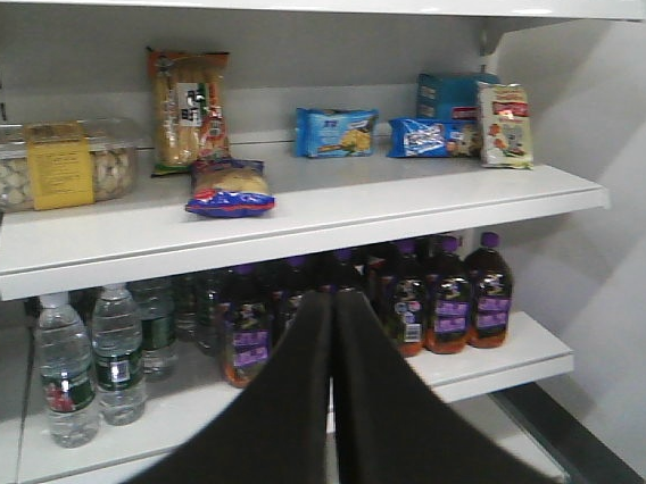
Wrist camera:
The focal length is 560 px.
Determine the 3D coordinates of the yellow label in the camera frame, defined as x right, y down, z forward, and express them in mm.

[-350, -51, 715]

